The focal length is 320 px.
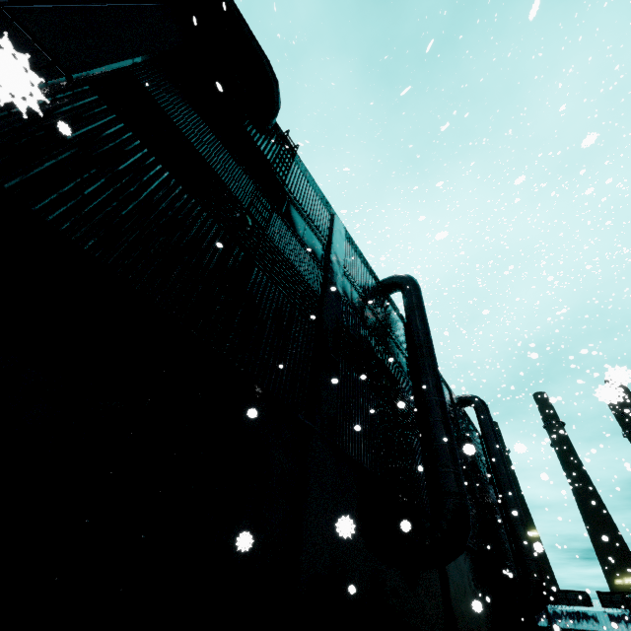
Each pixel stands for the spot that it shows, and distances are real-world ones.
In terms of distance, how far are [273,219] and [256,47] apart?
4.97 meters

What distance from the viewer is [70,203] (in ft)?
14.4

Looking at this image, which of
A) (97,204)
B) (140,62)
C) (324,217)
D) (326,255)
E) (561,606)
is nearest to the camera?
(97,204)

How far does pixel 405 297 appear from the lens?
15641mm

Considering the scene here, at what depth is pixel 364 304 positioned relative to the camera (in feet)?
46.3

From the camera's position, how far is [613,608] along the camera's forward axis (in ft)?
160

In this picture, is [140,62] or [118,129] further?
[140,62]

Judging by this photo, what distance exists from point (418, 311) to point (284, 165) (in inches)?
336

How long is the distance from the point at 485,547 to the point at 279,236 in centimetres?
1875

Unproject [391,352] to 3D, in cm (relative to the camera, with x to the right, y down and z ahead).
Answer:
(364, 176, 1505)

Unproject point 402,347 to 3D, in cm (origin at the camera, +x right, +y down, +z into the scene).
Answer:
(457, 168, 1653)

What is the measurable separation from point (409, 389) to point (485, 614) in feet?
30.2

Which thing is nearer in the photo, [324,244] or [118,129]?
[118,129]

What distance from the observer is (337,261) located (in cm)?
1211

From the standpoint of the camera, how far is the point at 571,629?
44.3 metres

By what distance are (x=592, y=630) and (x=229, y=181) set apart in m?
70.8

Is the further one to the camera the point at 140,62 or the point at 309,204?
the point at 309,204

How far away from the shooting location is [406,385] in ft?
48.5

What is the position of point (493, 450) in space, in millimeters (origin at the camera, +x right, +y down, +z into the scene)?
(12030, 9098, 21328)

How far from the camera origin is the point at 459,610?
1022 centimetres

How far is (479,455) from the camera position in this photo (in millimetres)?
24484

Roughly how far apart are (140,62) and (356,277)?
996 centimetres

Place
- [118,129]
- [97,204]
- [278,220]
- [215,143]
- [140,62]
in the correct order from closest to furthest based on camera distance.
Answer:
1. [97,204]
2. [118,129]
3. [140,62]
4. [215,143]
5. [278,220]
